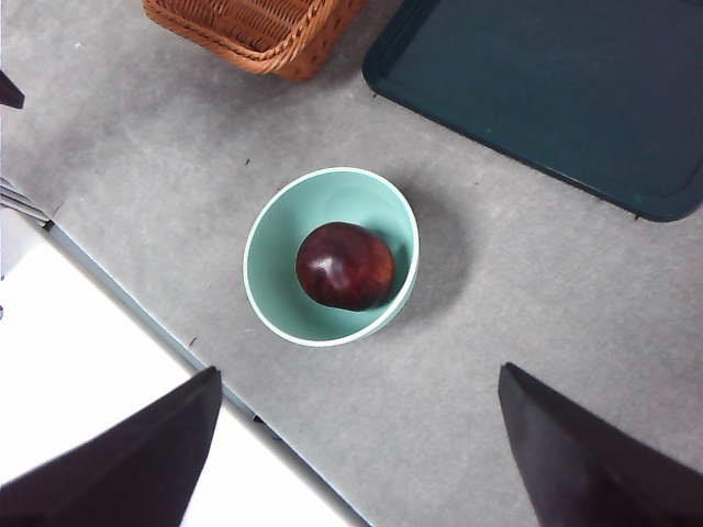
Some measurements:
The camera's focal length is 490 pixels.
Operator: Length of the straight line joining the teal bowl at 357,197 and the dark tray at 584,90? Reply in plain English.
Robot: roughly 173 mm
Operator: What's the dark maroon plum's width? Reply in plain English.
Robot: Close to 65 mm.
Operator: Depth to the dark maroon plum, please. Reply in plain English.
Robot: Maybe 307 mm.
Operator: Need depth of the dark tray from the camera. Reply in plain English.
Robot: The camera is 344 mm from the dark tray.
